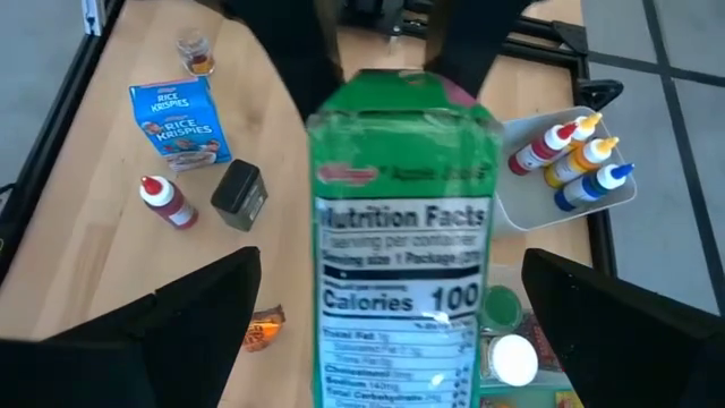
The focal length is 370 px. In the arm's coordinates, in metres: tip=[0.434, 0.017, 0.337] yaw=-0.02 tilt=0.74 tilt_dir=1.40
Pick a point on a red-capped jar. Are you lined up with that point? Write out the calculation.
Red-capped jar: pixel (162, 196)
Spot straight below the gripper: (396, 263)
Offset right in the picture: about -0.174 m
Offset up in the picture: about 0.111 m
Picture right, in the arm's axes = (cos(yaw), sin(yaw)) = (cos(-0.02), sin(-0.02)) = (1.000, -0.020)
Picture up, in the arm's axes = (-sin(yaw), cos(yaw)) = (0.020, 1.000)
Move = offset right * picture right + offset up * picture up = -0.174 * (1.000, -0.020) + 0.111 * (0.020, 1.000) = (-0.172, 0.114) m
Target = tip + move = (0.434, 0.017) + (-0.172, 0.114) = (0.262, 0.131) m
Distance to move = sqrt((-0.172)^2 + 0.114^2) = 0.206 m
Lined up (within 0.02 m)? 0.206 >= 0.02, so no
